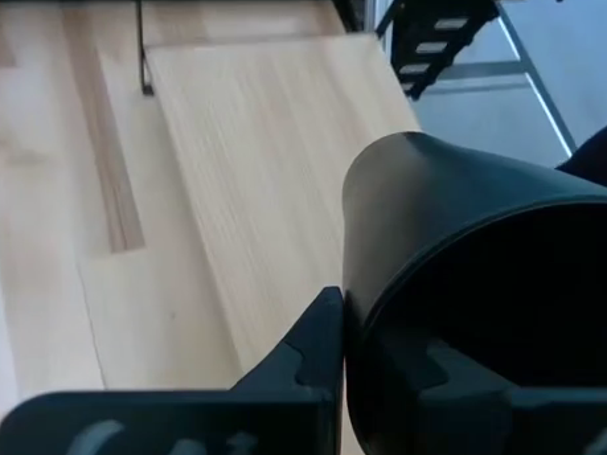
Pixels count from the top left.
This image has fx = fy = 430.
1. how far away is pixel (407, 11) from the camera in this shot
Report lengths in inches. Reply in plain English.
I'd estimate 18.5 inches.
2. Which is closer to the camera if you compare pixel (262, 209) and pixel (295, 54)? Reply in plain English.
Pixel (262, 209) is nearer.
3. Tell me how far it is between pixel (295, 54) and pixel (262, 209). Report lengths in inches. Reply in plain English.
Approximately 5.5 inches.
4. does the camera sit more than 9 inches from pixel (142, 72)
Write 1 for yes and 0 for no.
1
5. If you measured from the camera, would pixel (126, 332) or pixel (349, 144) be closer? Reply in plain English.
Going with pixel (126, 332).
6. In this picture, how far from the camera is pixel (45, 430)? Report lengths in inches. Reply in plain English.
The camera is 1.4 inches from pixel (45, 430).
